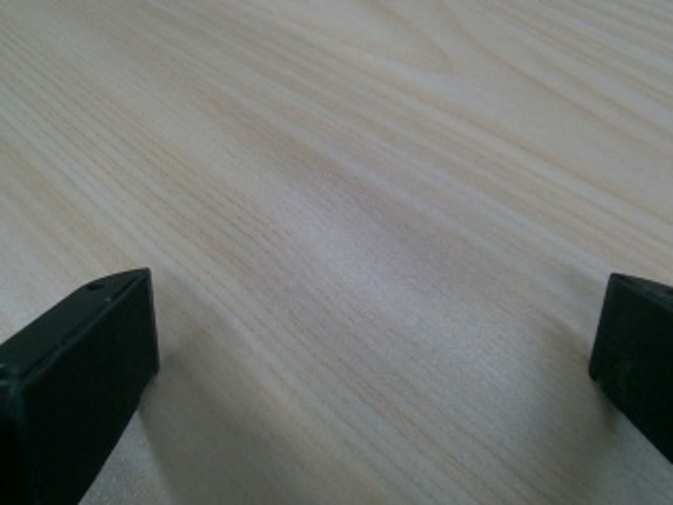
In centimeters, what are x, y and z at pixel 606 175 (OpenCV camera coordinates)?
(7.1, -2.0, 12.2)

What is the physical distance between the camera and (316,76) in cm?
13.7

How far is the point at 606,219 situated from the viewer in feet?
0.378

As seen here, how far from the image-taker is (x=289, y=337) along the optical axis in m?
0.100

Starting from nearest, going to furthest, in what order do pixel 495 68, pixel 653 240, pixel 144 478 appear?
1. pixel 144 478
2. pixel 653 240
3. pixel 495 68

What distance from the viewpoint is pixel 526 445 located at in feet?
0.297

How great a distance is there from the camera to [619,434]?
9.2cm

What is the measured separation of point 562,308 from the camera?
0.104 m

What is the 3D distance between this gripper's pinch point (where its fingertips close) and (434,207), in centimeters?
2.6

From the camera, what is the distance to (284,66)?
0.139 metres

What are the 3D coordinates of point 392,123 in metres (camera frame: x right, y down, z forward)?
(0.016, -0.036, 0.129)

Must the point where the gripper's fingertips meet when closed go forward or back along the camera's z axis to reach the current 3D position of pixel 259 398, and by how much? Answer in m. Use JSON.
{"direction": "back", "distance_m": 0.019}

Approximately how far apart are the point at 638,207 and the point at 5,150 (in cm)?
16.9

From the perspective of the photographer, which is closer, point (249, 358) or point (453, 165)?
point (249, 358)

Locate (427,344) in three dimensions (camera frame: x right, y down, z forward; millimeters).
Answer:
(20, 20, 100)

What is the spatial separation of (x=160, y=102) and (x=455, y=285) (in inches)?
3.83

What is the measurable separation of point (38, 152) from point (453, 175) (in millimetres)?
112

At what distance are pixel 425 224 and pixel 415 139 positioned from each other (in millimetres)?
27

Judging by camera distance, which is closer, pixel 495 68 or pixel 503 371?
pixel 503 371

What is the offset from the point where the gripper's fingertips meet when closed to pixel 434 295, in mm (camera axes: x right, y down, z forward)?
(16, 3, -8)

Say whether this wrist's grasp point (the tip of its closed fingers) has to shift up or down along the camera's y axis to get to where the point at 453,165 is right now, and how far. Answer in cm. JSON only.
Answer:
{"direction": "up", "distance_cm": 3.0}

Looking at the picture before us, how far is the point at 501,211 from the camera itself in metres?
0.116

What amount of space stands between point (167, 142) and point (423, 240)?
74 millimetres

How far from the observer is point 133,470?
0.087 meters

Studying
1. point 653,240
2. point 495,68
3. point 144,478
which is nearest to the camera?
point 144,478

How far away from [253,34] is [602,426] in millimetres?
142

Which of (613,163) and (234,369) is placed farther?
(613,163)
